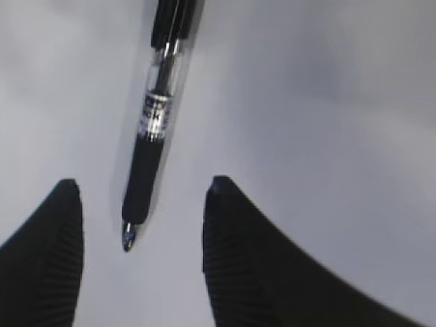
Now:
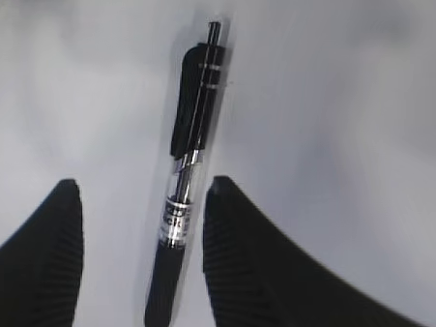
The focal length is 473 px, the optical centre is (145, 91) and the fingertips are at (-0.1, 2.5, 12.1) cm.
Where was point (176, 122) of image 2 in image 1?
[158, 9]
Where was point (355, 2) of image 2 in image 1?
out of view
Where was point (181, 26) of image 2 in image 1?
out of view
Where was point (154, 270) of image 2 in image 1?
[132, 165]
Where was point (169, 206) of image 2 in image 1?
[149, 99]
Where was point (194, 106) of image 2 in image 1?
out of view
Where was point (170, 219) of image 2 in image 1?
[150, 112]
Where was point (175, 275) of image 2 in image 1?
[153, 169]
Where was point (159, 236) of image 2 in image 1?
[137, 130]
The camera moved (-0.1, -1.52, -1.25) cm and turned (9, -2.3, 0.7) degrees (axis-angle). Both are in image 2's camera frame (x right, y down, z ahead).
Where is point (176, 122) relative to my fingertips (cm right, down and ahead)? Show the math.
In image 1: (158, 9)
Lens distortion: small
Corrected for the turn = (158, 9) rotated by (-9, 2.3, -0.7) degrees = (176, 84)
Disparity in y = 84 - 122 = -38 px
Pixels from centre = 84 - 91 = -7 px
Depth = (focal length * move down - pixels from centre * move ahead) / disparity = (473 * (-1.52) - (-7) * (-1.25)) / (-38) = (-718.96 - 8.75) / (-38) = -727.71 / (-38) = 19.2 cm
Right of the camera = (x - centre x) * depth / focal length = (176 - 145) * 19.2 / 473 = 1.3 cm
Down from the camera = (y - centre y) * depth / focal length = (122 - 91) * 19.2 / 473 = 1.3 cm
From the fingertips = (right, down, depth) - fingertips = (1.3, 1.3, 19.2) - (-0.1, 2.5, 12.1) = (1.4, -1.2, 7.1) cm
Between the fingers? no
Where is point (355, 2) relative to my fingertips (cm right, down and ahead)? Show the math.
In image 1: out of view, so can't triangulate
Depth: about 17.8 cm
Right of the camera = (x - centre x) * depth / focal length = (355 - 145) * 17.8 / 473 = 7.9 cm
Down from the camera = (y - centre y) * depth / focal length = (2 - 91) * 17.8 / 473 = -3.3 cm
From the fingertips = (right, down, depth) - fingertips = (7.9, -3.3, 17.8) - (-0.1, 2.5, 12.1) = (8.0, -5.8, 5.7) cm
Between the fingers? no
